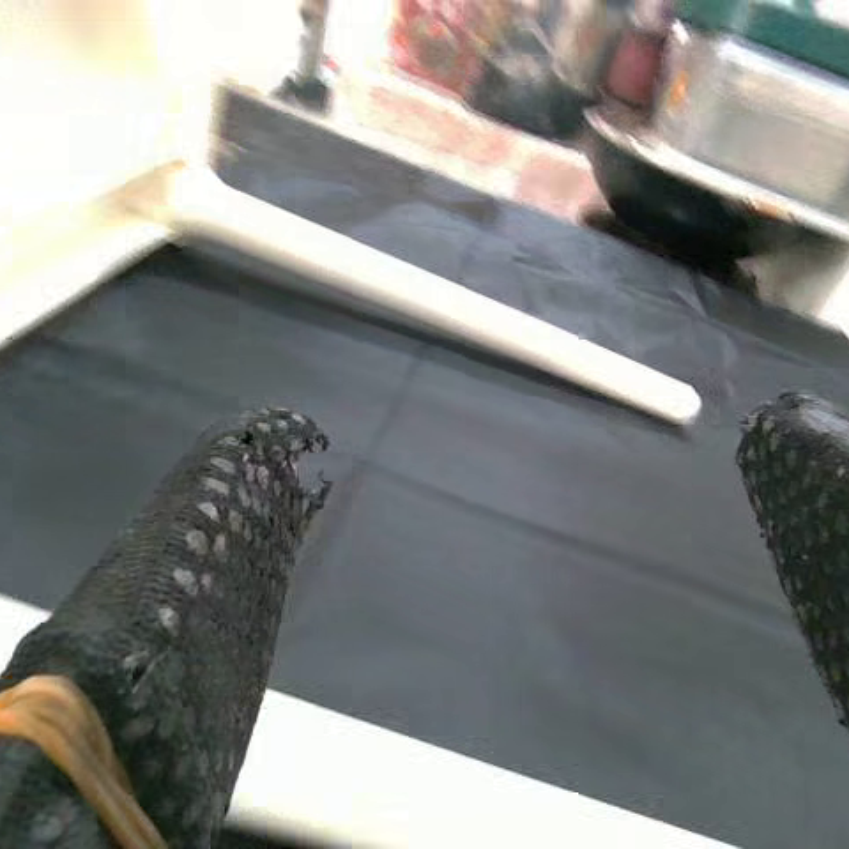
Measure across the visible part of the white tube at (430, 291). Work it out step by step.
True size ≈ 37.6 cm
Opposite edges: (170, 192), (697, 394)
Size in the image = sqrt((697 - 170)^2 + (394 - 192)^2) = 564 px
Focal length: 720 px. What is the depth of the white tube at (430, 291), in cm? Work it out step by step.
Depth = focal length * true size / size in the image = 720 * 37.6 / 564 = 48.0 cm
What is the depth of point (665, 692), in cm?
28.7
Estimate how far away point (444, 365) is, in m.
0.456
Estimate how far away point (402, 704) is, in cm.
24.2
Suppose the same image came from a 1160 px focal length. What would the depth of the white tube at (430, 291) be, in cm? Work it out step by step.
Depth = focal length * true size / size in the image = 1160 * 37.6 / 564 = 77.3 cm
